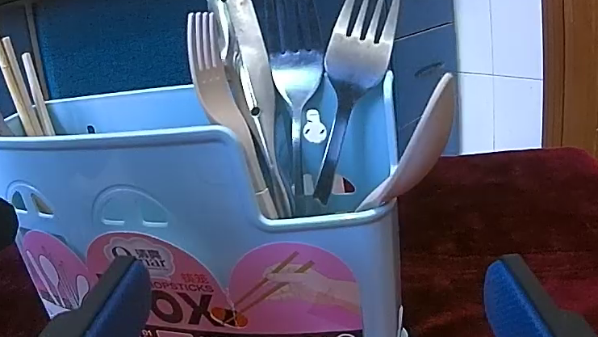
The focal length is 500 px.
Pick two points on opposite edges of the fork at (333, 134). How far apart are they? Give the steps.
True size ≈ 8.3 cm
Endpoints: (314, 197), (369, 19)
Size in pixels = √((369 − 314)² + (197 − 19)²) = 186 px
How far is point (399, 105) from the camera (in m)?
1.333
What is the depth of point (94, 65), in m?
0.684
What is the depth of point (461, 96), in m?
1.619
